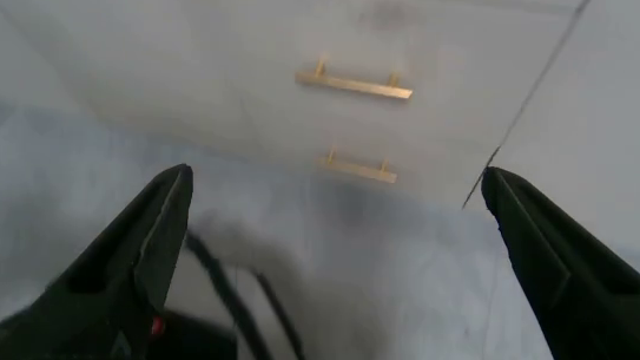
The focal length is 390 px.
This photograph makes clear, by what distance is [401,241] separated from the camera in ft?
2.61

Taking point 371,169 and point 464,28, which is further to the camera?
point 371,169

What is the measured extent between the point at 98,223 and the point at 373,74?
783 mm

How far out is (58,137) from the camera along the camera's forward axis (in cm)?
101.6

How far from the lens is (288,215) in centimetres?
85.3

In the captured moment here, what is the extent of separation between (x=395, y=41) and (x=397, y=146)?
19.9cm

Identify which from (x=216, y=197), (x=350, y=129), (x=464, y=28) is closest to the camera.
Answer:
(x=464, y=28)

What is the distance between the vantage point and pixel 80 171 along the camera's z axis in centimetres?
97.0

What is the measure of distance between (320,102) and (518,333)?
0.55 metres

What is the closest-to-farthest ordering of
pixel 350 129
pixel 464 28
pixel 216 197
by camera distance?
pixel 464 28 < pixel 350 129 < pixel 216 197

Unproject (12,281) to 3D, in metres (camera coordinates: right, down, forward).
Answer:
(-0.735, 0.242, 0.887)

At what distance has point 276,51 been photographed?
475 millimetres

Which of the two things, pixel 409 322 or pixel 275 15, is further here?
pixel 409 322

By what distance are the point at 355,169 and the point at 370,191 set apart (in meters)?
0.19

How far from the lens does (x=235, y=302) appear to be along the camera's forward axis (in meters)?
0.79

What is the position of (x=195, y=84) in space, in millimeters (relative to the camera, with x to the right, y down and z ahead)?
(-200, -153, 611)

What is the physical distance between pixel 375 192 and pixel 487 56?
0.48 meters

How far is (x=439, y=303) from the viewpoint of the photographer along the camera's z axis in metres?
0.73

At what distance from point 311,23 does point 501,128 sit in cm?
25.9

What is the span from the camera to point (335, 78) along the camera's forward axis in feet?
1.57

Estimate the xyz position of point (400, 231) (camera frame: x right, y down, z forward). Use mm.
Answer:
(167, 109, 803)

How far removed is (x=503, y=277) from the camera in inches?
28.99

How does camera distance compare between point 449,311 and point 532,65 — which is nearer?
point 532,65
